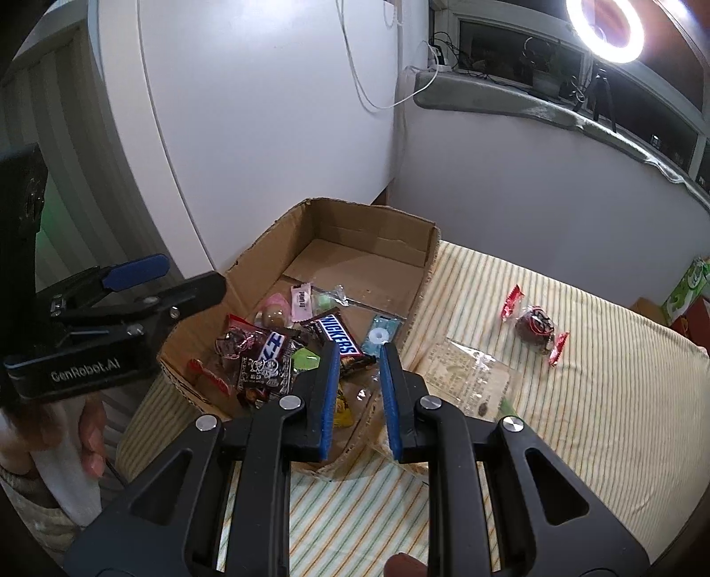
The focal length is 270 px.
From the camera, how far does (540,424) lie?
0.589 ft

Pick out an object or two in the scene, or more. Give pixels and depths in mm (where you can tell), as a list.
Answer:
- clear plastic packet (471, 382)
- red-wrapped dark candy (535, 326): 223 mm
- black-and-white packet (266, 371): 200 mm
- yellow packet (342, 406)
- cardboard box (426, 249)

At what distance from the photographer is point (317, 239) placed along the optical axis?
35.2 cm

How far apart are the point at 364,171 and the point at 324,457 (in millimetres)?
589

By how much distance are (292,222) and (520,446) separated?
301 mm

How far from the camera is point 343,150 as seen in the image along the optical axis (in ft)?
1.512

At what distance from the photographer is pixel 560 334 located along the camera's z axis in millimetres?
230

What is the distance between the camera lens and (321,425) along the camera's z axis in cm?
7.0

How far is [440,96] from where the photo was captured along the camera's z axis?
541mm

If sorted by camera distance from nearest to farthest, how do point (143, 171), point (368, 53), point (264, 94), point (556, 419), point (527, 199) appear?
point (143, 171) → point (556, 419) → point (264, 94) → point (368, 53) → point (527, 199)

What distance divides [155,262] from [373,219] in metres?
0.229

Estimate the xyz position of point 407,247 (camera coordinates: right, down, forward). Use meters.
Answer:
(0.058, -0.038, 0.309)

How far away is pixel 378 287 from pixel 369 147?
1.314ft

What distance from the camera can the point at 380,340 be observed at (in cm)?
24.5

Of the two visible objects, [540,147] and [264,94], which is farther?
[540,147]

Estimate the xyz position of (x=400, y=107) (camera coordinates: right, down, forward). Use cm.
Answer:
(11.4, -44.8, 60.2)

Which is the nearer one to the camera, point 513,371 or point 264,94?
point 513,371

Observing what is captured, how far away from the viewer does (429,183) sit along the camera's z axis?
2.393ft
